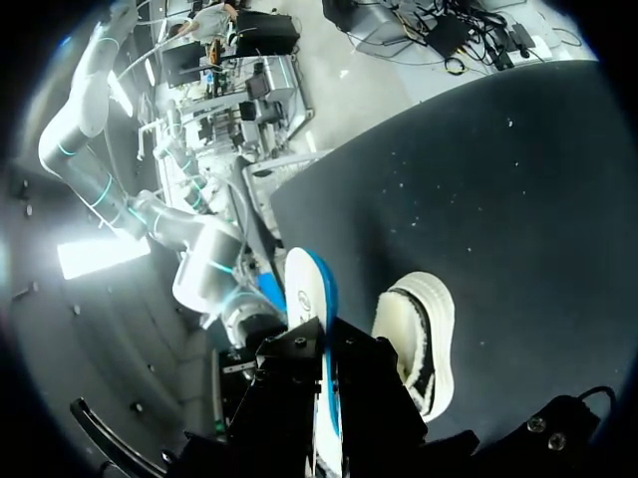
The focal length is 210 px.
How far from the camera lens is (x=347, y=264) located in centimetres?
36.1

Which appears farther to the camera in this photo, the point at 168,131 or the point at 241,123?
the point at 241,123

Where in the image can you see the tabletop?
[517,180]

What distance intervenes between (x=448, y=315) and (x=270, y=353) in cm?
18.2

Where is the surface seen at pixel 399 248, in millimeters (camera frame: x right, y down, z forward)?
(85, 4, 232)

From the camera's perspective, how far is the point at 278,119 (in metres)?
1.871

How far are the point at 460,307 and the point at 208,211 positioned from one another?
1.559m

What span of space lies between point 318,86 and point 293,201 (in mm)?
1396

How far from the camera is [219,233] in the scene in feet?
1.077

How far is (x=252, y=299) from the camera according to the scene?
34.9cm

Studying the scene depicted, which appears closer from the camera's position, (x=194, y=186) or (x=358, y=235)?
(x=358, y=235)

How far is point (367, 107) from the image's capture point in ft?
3.353

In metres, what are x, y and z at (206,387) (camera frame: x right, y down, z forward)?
(-2.355, 2.840, 2.981)

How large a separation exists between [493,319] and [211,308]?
1.335 ft

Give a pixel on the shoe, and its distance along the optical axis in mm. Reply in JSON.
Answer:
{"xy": [419, 340], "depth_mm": 169}

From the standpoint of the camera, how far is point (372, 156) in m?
0.216

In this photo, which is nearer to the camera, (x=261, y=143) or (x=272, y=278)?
(x=272, y=278)

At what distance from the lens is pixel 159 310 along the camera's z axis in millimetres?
3304

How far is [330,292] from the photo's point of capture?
0.099 m
